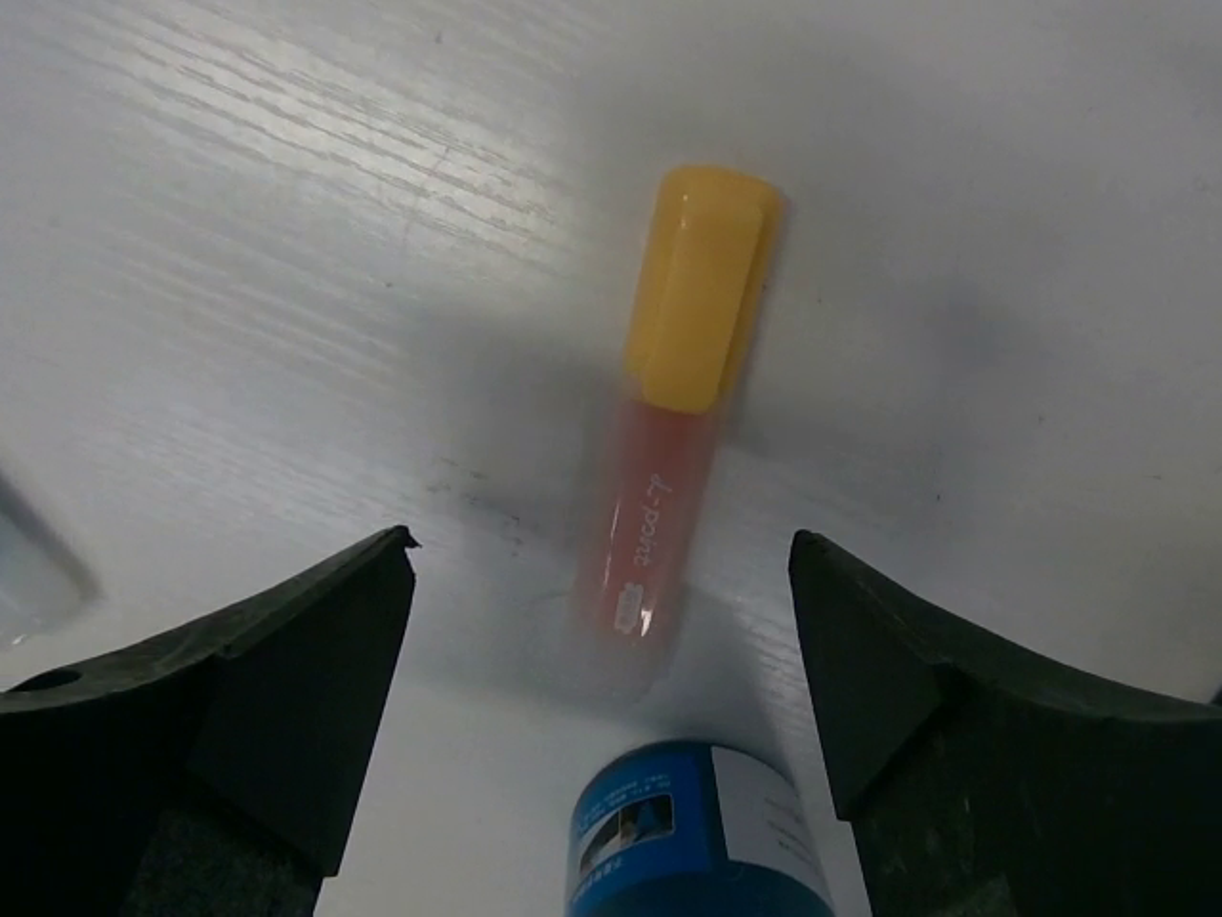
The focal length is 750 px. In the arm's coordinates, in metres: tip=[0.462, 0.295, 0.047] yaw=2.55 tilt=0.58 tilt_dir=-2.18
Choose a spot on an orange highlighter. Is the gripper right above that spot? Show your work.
Orange highlighter: at (661, 478)
Where the gripper would land: (601, 515)
Error right in the picture ≈ 0.013 m
Error up in the picture ≈ 0.010 m
Picture right, in the arm's axes = (cos(yaw), sin(yaw)) = (cos(2.55), sin(2.55)) = (-0.830, 0.558)
Picture up, in the arm's axes = (-sin(yaw), cos(yaw)) = (-0.558, -0.830)
Move = error right × picture right + error up × picture up = 0.013 × (-0.830, 0.558) + 0.010 × (-0.558, -0.830) = (-0.016, -0.001) m
Goal = tip + move = (0.462, 0.295) + (-0.016, -0.001) = (0.446, 0.294) m
Length of the move = √((-0.016)² + (-0.001)²) = 0.016 m
Lined up (within 0.02 m)? 0.016 < 0.02, so yes
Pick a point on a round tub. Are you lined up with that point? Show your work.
Round tub: at (697, 831)
Where the gripper would land: (601, 515)
Error right in the picture ≈ 0.021 m
Error up in the picture ≈ -0.068 m
Picture right, in the arm's axes = (cos(yaw), sin(yaw)) = (cos(2.55), sin(2.55)) = (-0.830, 0.558)
Picture up, in the arm's axes = (-sin(yaw), cos(yaw)) = (-0.558, -0.830)
Move = error right × picture right + error up × picture up = 0.021 × (-0.830, 0.558) + (-0.068) × (-0.558, -0.830) = (0.021, 0.068) m
Goal = tip + move = (0.462, 0.295) + (0.021, 0.068) = (0.483, 0.363) m
Length of the move = √(0.021² + 0.068²) = 0.071 m
Lined up (within 0.02 m)? 0.071 ≥ 0.02, so no
